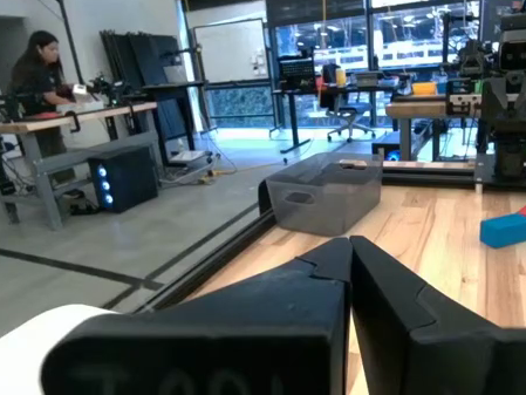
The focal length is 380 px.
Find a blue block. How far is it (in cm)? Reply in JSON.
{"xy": [504, 230], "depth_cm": 50.2}
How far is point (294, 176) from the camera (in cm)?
71.1
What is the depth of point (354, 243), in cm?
9.9
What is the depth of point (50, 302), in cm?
204.6
